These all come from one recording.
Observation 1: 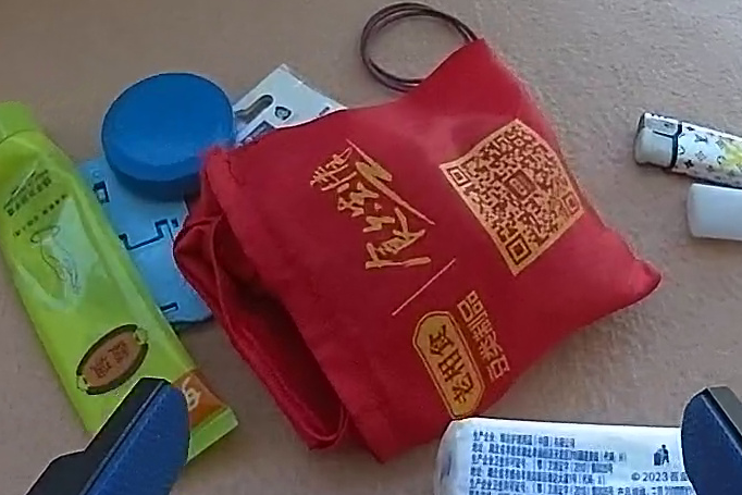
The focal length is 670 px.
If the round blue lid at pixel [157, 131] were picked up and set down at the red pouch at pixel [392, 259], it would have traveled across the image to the right.
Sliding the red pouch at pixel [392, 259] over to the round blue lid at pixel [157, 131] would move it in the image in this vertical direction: up.
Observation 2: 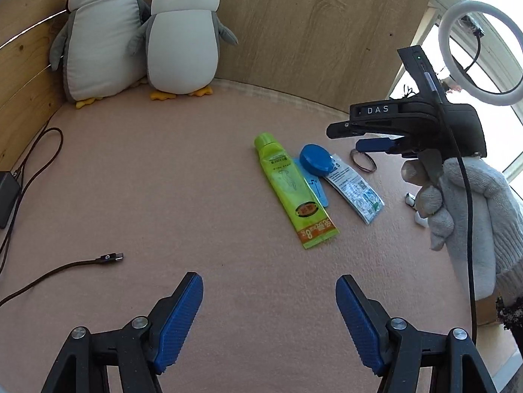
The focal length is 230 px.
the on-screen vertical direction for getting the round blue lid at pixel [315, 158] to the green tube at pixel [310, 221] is down
